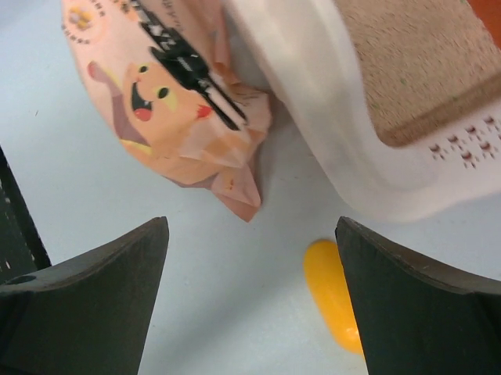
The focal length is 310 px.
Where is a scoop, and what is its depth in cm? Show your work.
Pixel: (333, 296)
Edges: (316, 241), (342, 348)
Size in the image = √((342 − 316)² + (348 − 241)²) = 110 px
Physical size ≈ 10.8 cm
Depth = focal length × physical size ÷ size in the image = 310 × 10.8 ÷ 110 = 30.4 cm
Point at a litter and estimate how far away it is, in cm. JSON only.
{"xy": [407, 62], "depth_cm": 33.8}
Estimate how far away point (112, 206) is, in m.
0.359
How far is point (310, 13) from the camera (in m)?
0.199
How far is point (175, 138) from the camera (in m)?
0.256
